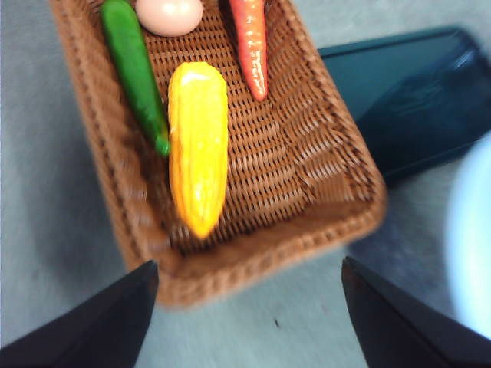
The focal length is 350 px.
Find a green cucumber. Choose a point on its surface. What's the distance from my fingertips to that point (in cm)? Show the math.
Where the fingertips would meet: pixel (253, 268), depth: about 12.3 cm
Green cucumber: pixel (136, 73), depth: about 28.7 cm
Forward = object depth - fingertip depth = 28.7 - 12.3 = 16.4 cm
Right of the fingertips: about -9.5 cm
Down from the fingertips: about -12.1 cm
Distance = sqrt(forward^2 + right^2 + down^2) = sqrt(16.4^2 + (-9.5)^2 + (-12.1)^2) = 22.5 cm
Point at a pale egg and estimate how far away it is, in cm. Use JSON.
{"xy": [169, 14], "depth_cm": 31.1}
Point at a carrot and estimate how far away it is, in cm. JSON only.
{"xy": [252, 46], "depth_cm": 31.8}
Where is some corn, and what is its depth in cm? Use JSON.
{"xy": [198, 146], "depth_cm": 25.8}
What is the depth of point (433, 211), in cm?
35.3
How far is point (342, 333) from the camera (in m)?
0.295
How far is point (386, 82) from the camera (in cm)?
39.9
